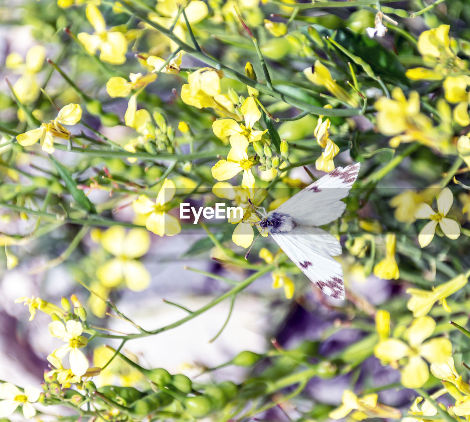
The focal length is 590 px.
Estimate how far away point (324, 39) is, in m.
0.171
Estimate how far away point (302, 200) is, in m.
0.161
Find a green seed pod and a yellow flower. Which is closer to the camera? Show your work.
Green seed pod: pixel (246, 359), depth ≈ 19.0 cm
Yellow flower: pixel (415, 351), depth ≈ 16.4 cm
Depths: 16.4 < 19.0
Closer: yellow flower
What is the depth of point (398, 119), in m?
0.116
